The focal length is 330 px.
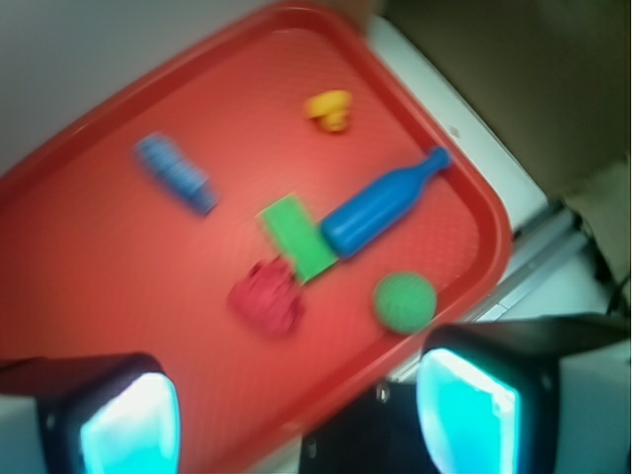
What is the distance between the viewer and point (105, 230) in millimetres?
266

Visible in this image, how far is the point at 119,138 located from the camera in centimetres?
28.1

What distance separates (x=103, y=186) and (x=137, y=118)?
0.225ft

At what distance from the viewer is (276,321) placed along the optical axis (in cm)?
22.8

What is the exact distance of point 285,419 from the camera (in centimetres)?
22.5

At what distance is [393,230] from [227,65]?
0.209 metres

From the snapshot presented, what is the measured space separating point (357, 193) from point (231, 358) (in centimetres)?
15.7

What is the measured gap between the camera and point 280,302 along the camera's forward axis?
227mm

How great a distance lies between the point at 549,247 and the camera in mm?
244

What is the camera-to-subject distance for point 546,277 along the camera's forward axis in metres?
0.239

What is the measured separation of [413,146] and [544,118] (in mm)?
99

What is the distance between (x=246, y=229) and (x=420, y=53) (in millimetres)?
231

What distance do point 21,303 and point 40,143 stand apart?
142 millimetres

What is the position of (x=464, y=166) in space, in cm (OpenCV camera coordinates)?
(12.7, -5.8, 24.8)

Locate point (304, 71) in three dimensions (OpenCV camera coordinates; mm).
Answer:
(4, -152, 287)

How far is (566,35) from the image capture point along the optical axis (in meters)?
0.183

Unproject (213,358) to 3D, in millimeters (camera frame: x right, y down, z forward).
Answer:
(-65, 89, 244)

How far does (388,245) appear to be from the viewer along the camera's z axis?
10.03 inches

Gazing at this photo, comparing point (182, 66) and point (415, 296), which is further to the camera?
point (182, 66)
